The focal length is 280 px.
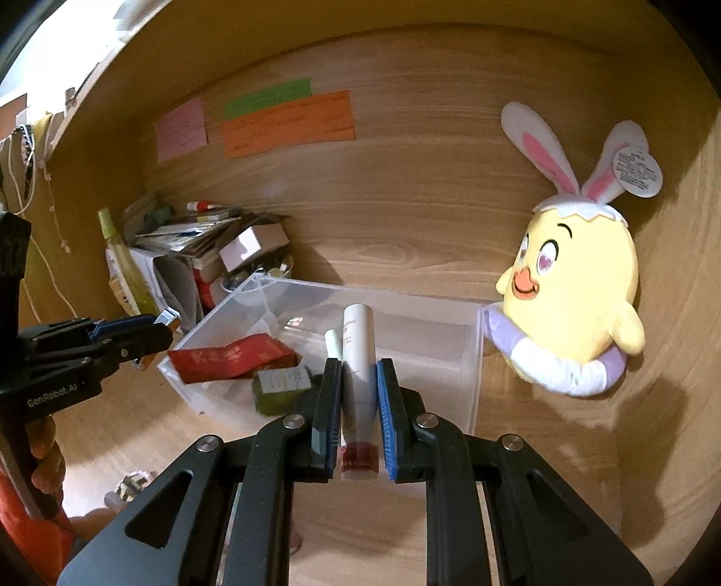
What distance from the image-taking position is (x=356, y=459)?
91 millimetres

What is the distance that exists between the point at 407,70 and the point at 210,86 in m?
0.287

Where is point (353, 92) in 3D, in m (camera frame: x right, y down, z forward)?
(-0.002, -0.236, 0.253)

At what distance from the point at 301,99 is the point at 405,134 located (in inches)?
5.36

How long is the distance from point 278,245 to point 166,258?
0.526 feet

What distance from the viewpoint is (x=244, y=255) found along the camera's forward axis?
0.344m

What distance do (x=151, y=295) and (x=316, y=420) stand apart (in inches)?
16.30

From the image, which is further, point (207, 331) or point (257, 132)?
point (257, 132)

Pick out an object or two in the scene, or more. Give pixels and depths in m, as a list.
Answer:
- red packet [234,359]: 0.246 m
- yellow plush chick [572,289]: 0.162 m
- white tube [358,361]: 0.117 m

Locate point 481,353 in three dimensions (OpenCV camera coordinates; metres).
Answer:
(0.094, 0.041, 0.190)

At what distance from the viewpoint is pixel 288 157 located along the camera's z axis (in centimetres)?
32.5

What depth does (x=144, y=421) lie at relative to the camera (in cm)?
23.4

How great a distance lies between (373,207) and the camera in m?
0.333

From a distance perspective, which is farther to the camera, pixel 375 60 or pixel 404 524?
pixel 375 60

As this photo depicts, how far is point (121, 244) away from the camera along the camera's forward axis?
29.7cm

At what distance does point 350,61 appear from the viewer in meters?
0.229

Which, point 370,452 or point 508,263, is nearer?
point 370,452

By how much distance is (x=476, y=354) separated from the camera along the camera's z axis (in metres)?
0.194
